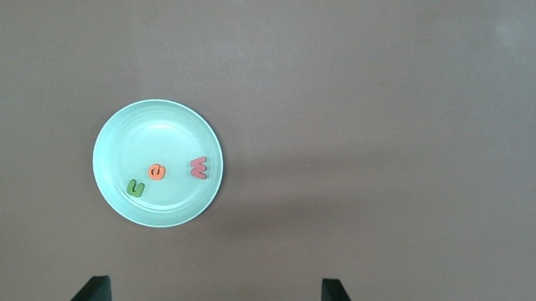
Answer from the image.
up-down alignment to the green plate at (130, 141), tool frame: up 37 millimeters
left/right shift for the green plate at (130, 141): left 162 millimeters
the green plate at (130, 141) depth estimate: 560 millimeters
